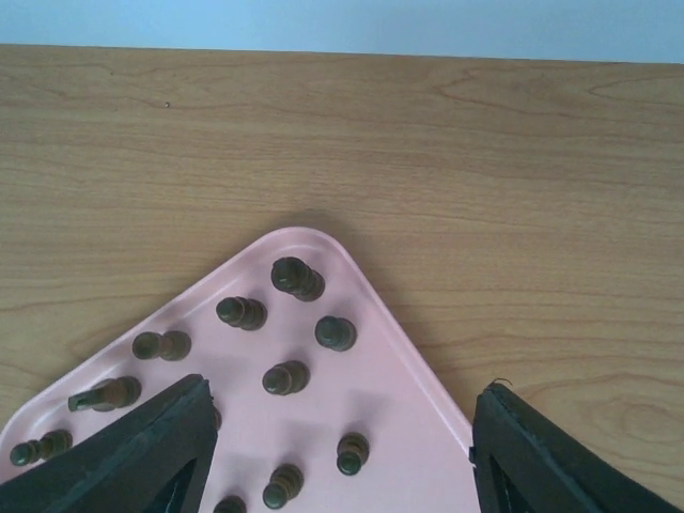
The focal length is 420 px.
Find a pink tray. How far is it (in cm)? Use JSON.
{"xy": [376, 389], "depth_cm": 21.2}
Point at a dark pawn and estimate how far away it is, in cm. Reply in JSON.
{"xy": [293, 277], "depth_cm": 18.0}
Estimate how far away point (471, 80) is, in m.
0.243
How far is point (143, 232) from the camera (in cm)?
25.0
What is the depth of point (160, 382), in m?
0.227
